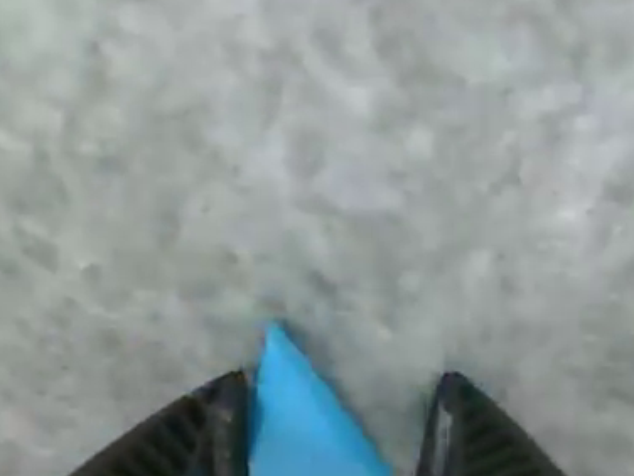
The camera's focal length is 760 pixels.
Q1. Could you tell me how far apart the small light-blue triangle located at (x=302, y=454) and pixel (x=267, y=331) really are? Use a full sentence.
A1. The 3D distance between the small light-blue triangle located at (x=302, y=454) and pixel (x=267, y=331) comes to 23 millimetres.

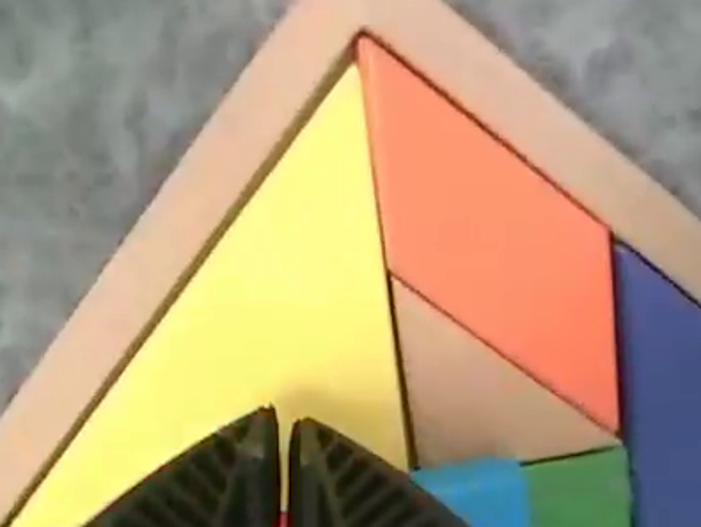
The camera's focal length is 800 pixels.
Q2. Could you tell me how far apart the square wooden tray located at (x=162, y=265) and the large yellow triangle located at (x=275, y=291) really are? Use a full sentence.
A2. The 3D distance between the square wooden tray located at (x=162, y=265) and the large yellow triangle located at (x=275, y=291) comes to 19 millimetres.

